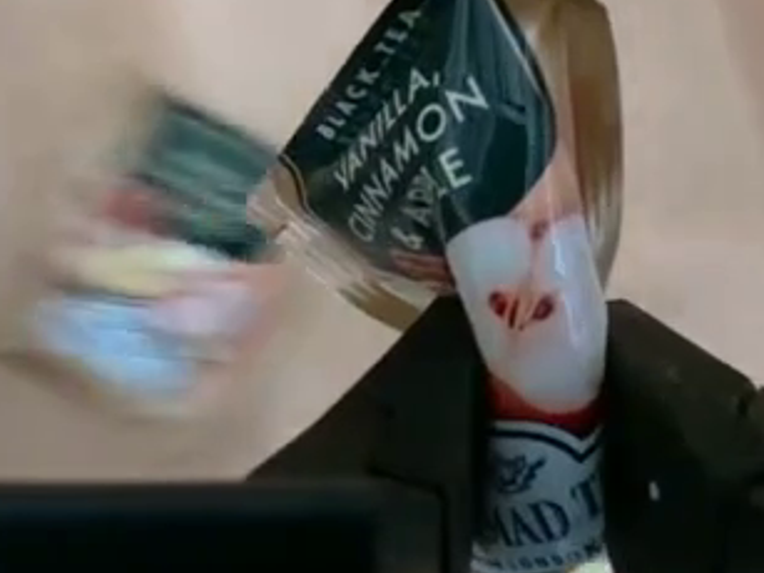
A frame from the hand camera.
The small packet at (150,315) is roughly 5.5cm across.
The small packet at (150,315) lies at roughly 19.2cm from the camera.
